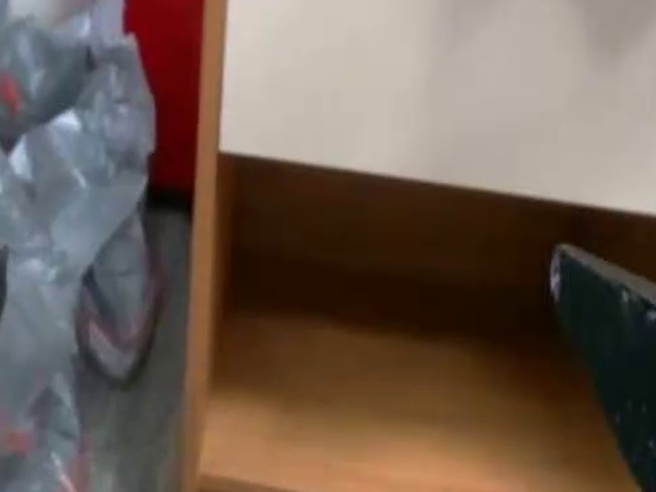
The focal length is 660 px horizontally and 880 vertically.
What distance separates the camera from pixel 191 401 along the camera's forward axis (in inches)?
19.29

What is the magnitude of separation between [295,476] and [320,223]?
0.284 metres

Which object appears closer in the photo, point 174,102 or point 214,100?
point 214,100

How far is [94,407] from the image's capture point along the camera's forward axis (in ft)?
2.098

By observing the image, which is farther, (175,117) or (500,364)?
(175,117)

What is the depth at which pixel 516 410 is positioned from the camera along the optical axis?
0.646 meters

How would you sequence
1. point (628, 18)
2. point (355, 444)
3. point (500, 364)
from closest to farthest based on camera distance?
point (628, 18) → point (355, 444) → point (500, 364)

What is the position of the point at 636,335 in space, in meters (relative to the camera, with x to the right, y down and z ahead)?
(0.045, 0.010, 0.107)

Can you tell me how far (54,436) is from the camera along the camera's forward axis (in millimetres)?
559

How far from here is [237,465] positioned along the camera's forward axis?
20.81 inches

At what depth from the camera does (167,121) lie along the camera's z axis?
878mm

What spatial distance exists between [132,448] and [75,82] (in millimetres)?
382

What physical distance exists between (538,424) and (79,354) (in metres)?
0.462

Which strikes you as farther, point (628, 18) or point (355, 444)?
point (355, 444)

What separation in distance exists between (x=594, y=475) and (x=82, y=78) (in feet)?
2.124

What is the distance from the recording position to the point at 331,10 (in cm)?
38.7

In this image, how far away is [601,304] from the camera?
11.5 cm

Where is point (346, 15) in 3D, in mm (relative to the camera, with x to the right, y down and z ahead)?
(9, -100, 389)

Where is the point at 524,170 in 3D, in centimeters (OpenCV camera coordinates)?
(11.8, -3.5, 42.8)

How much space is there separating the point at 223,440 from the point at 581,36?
343mm

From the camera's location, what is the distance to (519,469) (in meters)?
0.590

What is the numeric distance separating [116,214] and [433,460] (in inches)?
15.07

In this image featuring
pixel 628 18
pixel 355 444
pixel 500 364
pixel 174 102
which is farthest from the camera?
pixel 174 102
